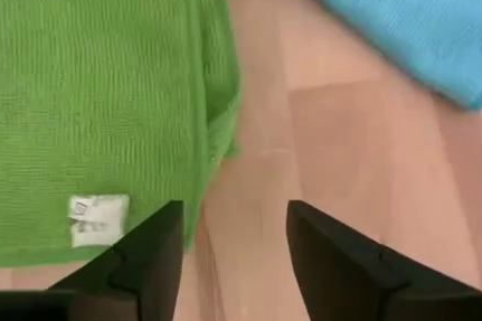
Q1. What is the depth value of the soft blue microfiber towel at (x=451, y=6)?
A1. 17.4 centimetres

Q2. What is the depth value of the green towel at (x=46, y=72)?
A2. 14.9 centimetres

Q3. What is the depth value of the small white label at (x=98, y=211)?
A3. 15.2 centimetres

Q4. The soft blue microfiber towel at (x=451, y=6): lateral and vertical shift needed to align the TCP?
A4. 10.5 centimetres to the right, then 6.0 centimetres up

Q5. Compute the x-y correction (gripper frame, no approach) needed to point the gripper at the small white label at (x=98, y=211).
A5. 5.7 centimetres to the left, then 2.1 centimetres down

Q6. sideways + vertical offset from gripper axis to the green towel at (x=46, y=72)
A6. 7.8 centimetres to the left, then 3.4 centimetres up

